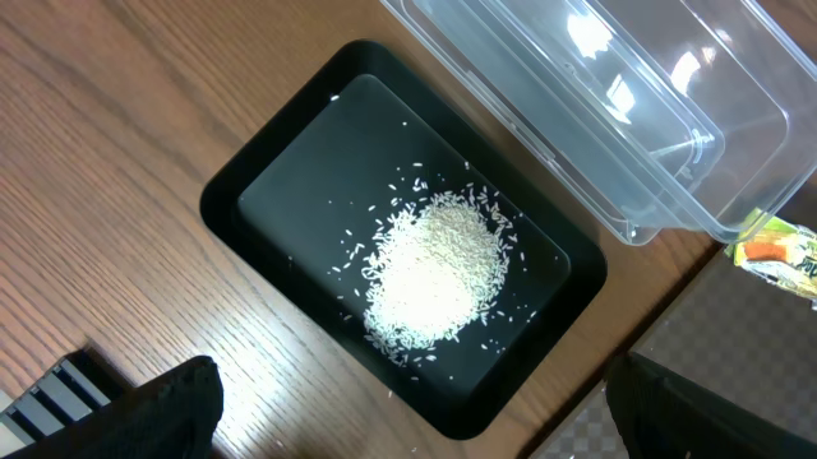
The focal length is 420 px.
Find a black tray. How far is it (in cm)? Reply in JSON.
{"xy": [364, 125], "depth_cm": 34.8}
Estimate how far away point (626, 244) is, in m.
0.369
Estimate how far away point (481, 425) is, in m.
0.324
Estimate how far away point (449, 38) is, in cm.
35.4
